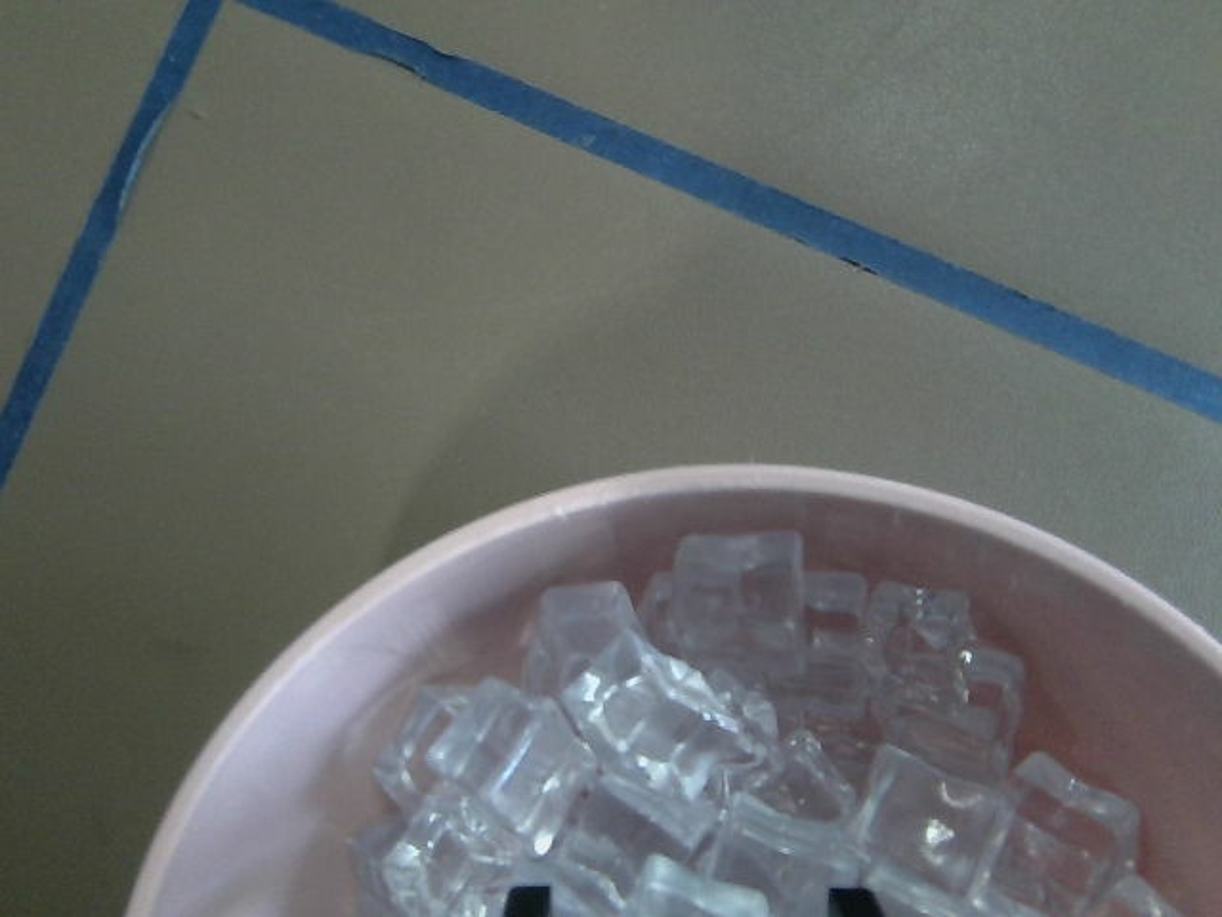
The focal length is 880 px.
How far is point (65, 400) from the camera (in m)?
0.24
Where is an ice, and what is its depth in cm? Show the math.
Location: (510, 749)
Edges: (465, 711), (572, 800)
Apparent size = √((572 - 465)² + (800 - 711)²) = 139 px
True size ≈ 2.7 cm
Distance from the camera = focal length · true size / apparent size = 880 · 2.7 / 139 = 17.1 cm
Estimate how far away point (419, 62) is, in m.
0.24
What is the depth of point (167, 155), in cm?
24.3
